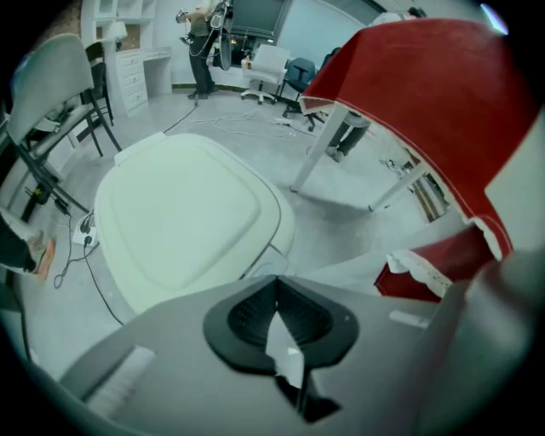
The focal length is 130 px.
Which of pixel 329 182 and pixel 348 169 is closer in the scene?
pixel 329 182

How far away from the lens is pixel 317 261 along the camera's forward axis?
0.549m

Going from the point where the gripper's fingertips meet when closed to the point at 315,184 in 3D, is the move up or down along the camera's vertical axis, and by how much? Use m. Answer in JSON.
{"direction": "up", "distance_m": 0.242}

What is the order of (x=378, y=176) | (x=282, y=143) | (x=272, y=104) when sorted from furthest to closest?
(x=272, y=104) > (x=378, y=176) > (x=282, y=143)

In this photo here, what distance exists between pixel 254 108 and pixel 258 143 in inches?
32.34

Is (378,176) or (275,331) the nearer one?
(275,331)

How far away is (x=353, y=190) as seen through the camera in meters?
0.897

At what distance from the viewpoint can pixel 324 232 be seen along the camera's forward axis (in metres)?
0.635

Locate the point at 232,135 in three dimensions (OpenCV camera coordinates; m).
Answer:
(-0.302, -0.586, 0.861)

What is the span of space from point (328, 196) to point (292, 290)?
0.789m

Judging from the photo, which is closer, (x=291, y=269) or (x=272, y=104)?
(x=291, y=269)

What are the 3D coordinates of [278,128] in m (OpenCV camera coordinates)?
(0.049, -0.823, 1.106)

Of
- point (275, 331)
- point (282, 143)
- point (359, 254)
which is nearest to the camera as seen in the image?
point (275, 331)

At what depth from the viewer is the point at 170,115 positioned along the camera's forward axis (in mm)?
845

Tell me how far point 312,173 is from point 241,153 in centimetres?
49.4

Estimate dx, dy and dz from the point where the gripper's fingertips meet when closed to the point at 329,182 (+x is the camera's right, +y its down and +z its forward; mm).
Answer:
(388, -270, 740)

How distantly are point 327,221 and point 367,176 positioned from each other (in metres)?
0.870

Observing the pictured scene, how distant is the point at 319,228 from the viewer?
2.086ft

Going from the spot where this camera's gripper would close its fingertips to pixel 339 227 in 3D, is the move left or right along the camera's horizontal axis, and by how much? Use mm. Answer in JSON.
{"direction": "right", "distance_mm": 366}

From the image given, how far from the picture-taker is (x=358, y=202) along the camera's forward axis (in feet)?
2.747

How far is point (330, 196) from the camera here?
0.784 metres

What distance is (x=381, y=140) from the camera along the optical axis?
1880mm

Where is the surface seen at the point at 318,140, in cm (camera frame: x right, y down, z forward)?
(18.2, -29.1, 45.3)

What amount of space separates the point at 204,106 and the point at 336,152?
4.701 ft

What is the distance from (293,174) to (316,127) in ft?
3.424

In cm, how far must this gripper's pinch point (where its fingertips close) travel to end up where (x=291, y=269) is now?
44.1

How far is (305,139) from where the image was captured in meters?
1.130
